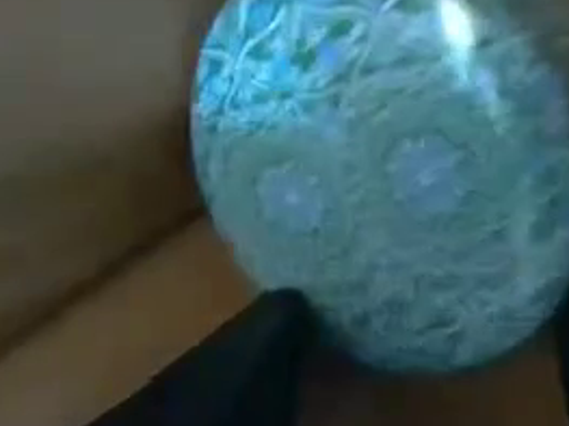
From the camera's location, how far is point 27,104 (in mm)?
102

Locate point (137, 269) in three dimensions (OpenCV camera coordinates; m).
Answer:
(-0.025, 0.010, 0.126)

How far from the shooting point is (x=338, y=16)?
0.316 ft

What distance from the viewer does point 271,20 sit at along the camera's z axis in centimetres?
10.3

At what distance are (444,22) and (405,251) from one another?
1.27 inches

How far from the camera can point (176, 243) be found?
5.16 inches

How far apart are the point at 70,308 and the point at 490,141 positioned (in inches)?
2.90

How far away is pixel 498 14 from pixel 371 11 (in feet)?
0.056

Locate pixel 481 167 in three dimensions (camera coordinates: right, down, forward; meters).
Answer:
(0.026, -0.006, 0.091)

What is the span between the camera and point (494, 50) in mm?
87

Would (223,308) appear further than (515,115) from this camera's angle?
Yes

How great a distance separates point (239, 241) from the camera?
11.6cm

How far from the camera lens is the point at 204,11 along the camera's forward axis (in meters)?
0.116

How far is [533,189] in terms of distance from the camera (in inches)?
3.49

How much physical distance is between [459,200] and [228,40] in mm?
43

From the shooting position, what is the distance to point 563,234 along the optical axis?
9.0 cm

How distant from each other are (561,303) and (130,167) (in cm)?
7.2

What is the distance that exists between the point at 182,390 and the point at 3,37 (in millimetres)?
52

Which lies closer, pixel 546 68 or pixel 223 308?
pixel 546 68

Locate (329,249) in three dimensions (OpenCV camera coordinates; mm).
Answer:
(7, 6, 106)
